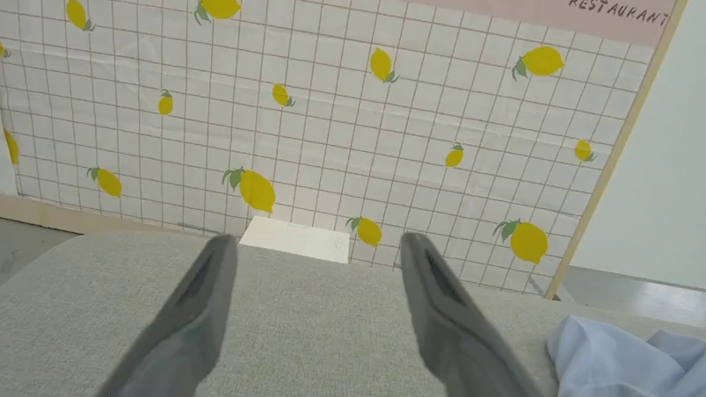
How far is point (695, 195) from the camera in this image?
110.5 centimetres

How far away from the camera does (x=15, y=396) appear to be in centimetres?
22.2

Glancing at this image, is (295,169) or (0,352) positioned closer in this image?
(0,352)

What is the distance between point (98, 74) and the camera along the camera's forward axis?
2.709 feet

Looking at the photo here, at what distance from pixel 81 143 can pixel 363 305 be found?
2.716 ft

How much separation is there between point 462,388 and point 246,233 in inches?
33.08

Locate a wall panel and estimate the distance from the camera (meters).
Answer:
(310, 91), 0.843 meters

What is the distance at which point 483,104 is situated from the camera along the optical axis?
33.58 inches

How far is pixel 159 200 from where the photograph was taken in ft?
3.088

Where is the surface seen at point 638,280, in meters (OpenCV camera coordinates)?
(0.754, 0.220, 1.209)

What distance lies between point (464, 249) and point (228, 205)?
21.01 inches

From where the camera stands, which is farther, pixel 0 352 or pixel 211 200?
pixel 211 200

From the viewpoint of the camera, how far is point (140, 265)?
0.368m

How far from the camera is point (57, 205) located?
95.0 centimetres

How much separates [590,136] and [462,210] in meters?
0.270

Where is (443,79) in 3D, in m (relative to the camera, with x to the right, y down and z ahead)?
(0.165, -0.223, 0.837)

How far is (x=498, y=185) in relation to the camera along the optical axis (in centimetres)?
91.4

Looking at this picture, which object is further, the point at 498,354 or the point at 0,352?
the point at 0,352
